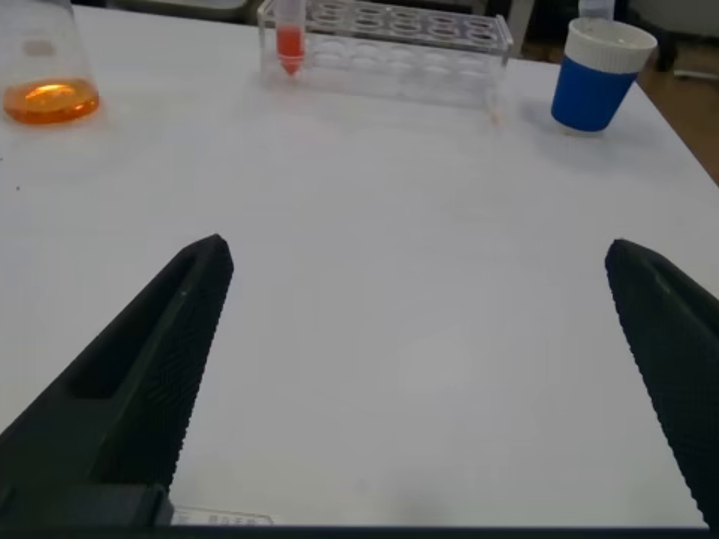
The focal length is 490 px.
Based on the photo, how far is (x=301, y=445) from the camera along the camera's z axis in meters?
0.234

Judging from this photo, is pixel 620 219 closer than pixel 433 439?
No

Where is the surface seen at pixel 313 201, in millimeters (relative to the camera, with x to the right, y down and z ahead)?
(-34, -52, 373)

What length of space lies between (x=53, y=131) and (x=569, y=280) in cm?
43.2

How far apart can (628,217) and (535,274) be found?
12.2cm

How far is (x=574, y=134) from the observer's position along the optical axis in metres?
0.484

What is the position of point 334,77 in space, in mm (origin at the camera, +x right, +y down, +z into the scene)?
(-25, -203, 516)

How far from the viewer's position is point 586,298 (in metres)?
0.316

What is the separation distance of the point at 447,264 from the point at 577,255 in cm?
10.1

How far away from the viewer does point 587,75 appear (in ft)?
1.429

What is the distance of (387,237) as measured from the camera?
349mm

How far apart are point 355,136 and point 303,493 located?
1.048ft

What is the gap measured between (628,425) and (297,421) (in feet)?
0.573

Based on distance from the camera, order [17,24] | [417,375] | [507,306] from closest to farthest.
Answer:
[417,375], [507,306], [17,24]

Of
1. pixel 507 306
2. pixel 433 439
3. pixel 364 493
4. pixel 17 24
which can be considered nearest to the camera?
pixel 364 493

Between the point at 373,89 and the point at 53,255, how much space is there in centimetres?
33.8

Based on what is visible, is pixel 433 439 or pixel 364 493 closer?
pixel 364 493

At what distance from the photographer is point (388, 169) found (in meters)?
0.411

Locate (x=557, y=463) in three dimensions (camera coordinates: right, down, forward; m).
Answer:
(0.098, 0.096, 0.234)

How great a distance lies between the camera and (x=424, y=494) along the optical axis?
8.66 inches

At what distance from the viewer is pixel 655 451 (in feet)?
0.791

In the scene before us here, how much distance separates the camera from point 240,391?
0.253 meters

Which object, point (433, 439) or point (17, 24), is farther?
point (17, 24)
